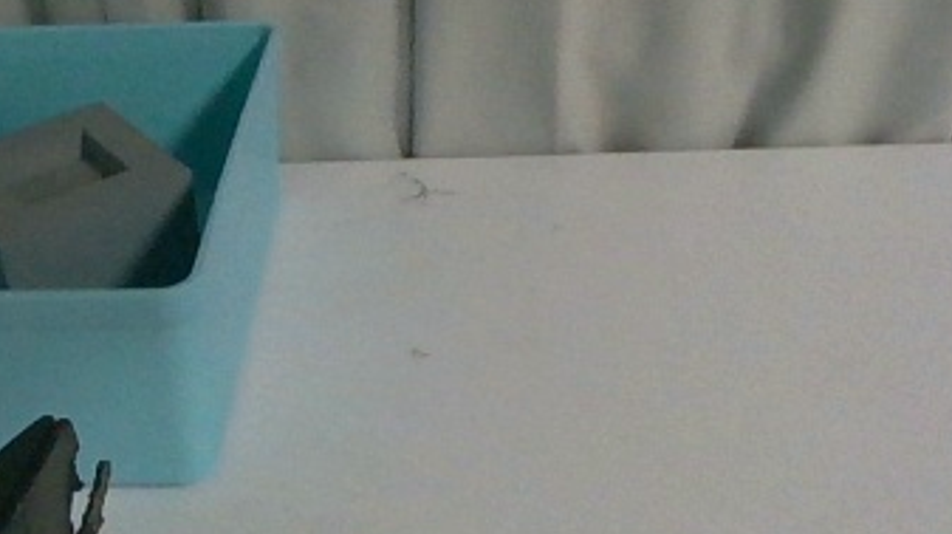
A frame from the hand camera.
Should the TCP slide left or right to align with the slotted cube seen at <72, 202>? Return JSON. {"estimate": "left"}
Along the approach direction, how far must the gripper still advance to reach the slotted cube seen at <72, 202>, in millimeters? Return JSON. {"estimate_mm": 334}
